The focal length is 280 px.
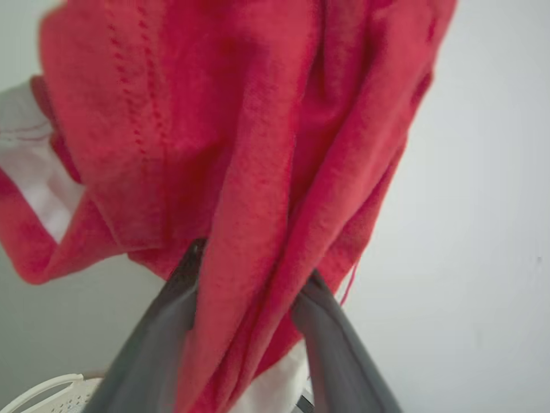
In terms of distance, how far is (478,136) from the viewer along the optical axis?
49.7 cm

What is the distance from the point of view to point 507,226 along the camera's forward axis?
48.3cm

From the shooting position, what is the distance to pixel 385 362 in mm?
595

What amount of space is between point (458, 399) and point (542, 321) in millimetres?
217

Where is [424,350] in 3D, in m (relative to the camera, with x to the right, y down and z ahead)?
(0.301, 0.290, 0.557)

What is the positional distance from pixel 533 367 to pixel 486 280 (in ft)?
0.552

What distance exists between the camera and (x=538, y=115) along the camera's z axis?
0.455 metres

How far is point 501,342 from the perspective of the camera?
0.492 metres

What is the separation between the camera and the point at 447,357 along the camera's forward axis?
21.12 inches

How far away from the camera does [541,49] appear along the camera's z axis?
44.8 cm

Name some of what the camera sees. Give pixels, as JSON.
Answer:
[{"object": "red cloth", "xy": [228, 115]}]

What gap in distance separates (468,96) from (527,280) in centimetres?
32.3

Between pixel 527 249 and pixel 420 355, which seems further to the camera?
pixel 420 355

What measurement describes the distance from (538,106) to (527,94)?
0.082ft

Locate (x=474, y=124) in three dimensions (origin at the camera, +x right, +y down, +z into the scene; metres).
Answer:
(0.335, -0.137, 0.498)

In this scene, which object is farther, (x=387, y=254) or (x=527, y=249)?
(x=387, y=254)

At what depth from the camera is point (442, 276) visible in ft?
1.754
